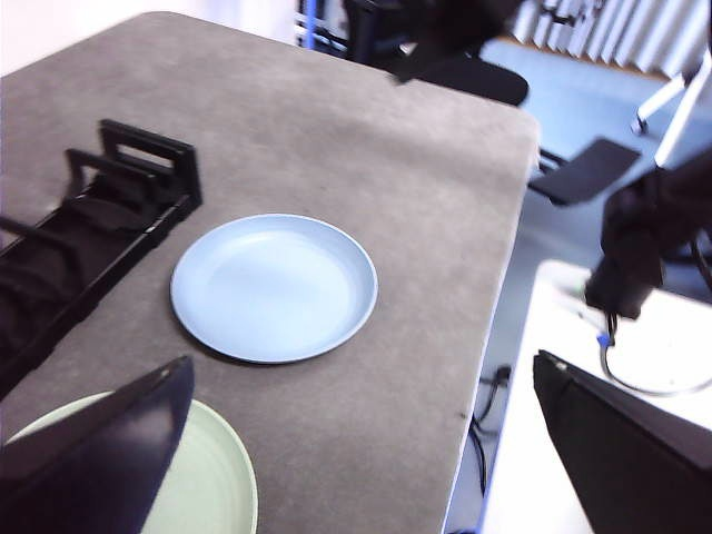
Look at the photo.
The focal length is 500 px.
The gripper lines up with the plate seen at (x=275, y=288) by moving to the left.
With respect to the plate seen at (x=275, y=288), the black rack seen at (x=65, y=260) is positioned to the left in the frame.
